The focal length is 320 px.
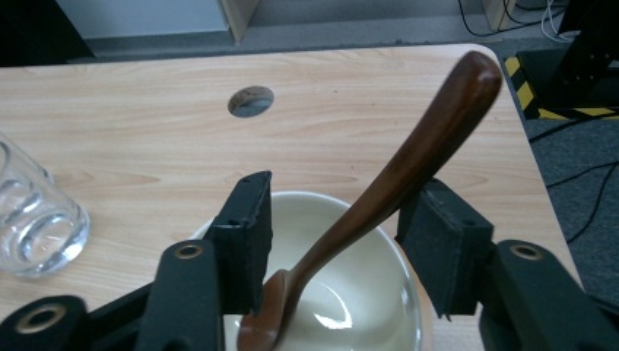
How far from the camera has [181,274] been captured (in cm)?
6.0

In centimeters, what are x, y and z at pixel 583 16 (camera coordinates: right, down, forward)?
(84.6, -48.8, 97.2)

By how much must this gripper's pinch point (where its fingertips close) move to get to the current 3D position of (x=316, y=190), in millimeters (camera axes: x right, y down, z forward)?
(-3, 6, 143)

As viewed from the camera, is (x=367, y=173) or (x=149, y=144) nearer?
(x=367, y=173)

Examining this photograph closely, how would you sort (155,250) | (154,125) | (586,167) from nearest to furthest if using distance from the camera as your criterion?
(155,250)
(154,125)
(586,167)

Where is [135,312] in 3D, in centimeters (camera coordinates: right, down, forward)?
(-3.5, 2.8, 6.4)

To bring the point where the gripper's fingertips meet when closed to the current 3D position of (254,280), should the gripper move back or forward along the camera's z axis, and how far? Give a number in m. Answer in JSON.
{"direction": "back", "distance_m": 0.035}

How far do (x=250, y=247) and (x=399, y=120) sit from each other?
0.799ft

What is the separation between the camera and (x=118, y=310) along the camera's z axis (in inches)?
2.43

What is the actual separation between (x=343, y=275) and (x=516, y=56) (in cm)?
135.9

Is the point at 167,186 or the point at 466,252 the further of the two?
the point at 167,186

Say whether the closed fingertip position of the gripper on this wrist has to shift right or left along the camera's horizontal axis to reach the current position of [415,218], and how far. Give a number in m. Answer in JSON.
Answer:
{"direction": "right", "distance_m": 0.020}

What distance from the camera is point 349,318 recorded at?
184 mm

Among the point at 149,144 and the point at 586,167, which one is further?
the point at 586,167

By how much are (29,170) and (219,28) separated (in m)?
1.459

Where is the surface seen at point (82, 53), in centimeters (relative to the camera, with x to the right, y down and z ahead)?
(-98.1, -52.9, 136.5)

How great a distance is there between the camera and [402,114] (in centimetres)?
29.1

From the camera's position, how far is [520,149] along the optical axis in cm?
25.1

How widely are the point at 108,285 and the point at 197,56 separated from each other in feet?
4.923

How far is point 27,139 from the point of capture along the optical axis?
13.79 inches

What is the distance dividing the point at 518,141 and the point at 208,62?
13.45 inches

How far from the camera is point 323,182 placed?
0.259m

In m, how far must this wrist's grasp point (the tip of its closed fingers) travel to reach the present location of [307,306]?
0.107

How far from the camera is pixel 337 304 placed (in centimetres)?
18.8

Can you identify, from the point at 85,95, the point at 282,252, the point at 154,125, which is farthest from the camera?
the point at 85,95

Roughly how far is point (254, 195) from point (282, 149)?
7.94 inches

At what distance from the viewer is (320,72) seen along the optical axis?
1.131 ft
